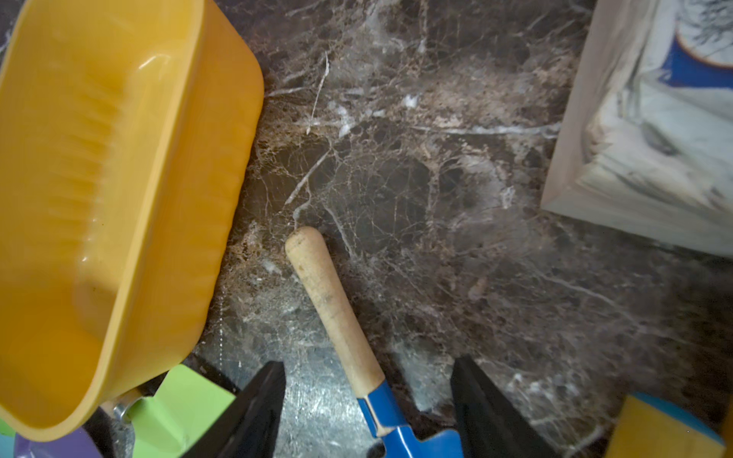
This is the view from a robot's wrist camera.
How far forward, along the gripper's axis, is the pale blue shovel at (306, 250) from the tips of the jaws? Measure in millimetres.
=> Approximately 60 mm
Determine, in the wrist camera frame, whether the TCP must shift up or down to point straight at the pale blue shovel at (306, 250).
=> Up
How far does the pale blue shovel at (306, 250) sit to either side of the jaws? Measure in millimetres.
=> 32 mm to the left
